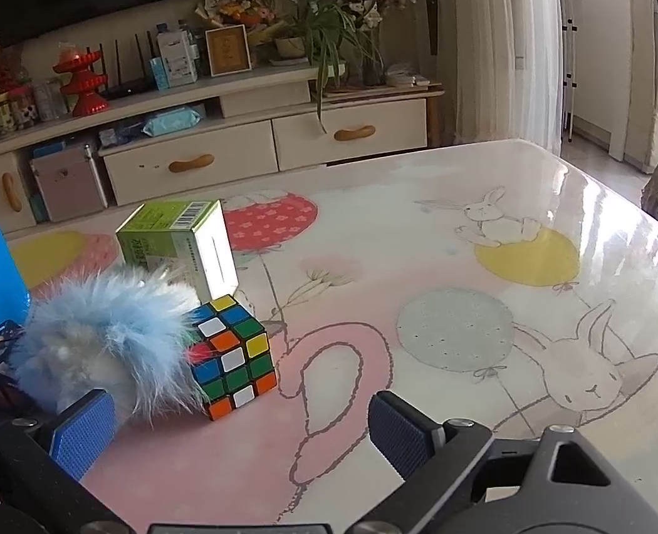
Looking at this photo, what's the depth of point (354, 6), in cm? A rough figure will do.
141
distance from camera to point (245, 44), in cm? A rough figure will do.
142
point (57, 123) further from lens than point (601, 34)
Nope
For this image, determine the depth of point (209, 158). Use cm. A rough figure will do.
144
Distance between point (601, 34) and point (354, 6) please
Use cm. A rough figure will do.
112
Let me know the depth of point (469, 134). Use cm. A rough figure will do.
155
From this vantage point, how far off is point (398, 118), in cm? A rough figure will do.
154
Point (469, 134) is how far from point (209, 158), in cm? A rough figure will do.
89
